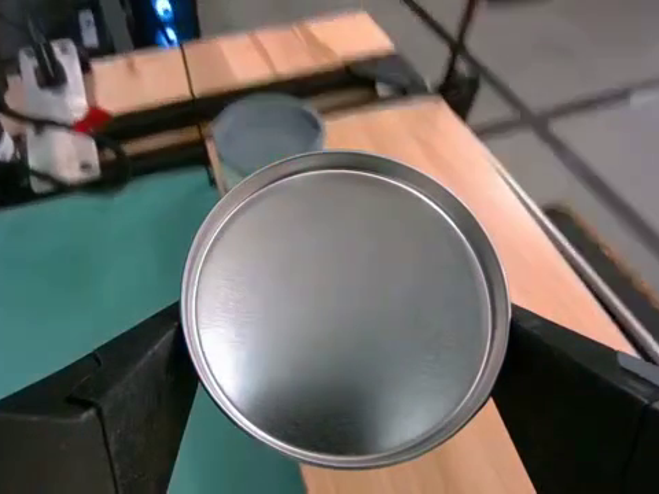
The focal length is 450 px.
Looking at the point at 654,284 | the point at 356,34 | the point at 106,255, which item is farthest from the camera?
the point at 654,284

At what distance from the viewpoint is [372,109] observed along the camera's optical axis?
1.068 ft

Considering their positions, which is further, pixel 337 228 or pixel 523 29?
pixel 523 29

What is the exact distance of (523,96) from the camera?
1741 millimetres

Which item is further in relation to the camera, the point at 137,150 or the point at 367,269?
the point at 137,150

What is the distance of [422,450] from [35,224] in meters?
0.310

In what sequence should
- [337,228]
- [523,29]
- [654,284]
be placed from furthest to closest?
[523,29], [654,284], [337,228]

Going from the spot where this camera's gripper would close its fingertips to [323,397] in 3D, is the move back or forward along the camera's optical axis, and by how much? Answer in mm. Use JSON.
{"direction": "back", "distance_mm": 20}

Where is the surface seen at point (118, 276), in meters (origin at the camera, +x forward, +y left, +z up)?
(0.280, 0.136, -0.019)

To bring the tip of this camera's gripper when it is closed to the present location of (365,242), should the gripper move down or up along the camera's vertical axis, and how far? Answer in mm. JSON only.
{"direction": "up", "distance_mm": 19}

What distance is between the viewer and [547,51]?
1918 mm

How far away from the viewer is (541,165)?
60.73 inches

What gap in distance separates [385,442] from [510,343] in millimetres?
32

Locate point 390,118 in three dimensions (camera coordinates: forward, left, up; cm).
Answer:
(32.0, -4.3, 9.2)

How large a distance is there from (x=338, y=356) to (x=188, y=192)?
0.845ft

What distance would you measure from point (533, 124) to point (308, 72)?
150.8 cm

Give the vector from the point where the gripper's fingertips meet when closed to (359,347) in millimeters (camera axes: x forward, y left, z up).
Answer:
(-16, -1, -3)

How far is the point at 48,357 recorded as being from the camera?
24.9 cm

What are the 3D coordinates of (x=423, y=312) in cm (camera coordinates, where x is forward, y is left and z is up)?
(9.7, -2.0, -1.4)

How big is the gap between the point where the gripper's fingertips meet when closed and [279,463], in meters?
0.159

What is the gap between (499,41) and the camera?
1936mm

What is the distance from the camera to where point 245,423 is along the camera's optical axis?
8.5 centimetres

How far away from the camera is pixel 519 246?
268 mm

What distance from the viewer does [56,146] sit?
31.2 centimetres

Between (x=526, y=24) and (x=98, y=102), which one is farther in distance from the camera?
(x=526, y=24)

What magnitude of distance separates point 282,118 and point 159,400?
0.176m

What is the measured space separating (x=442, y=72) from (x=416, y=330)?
316 millimetres
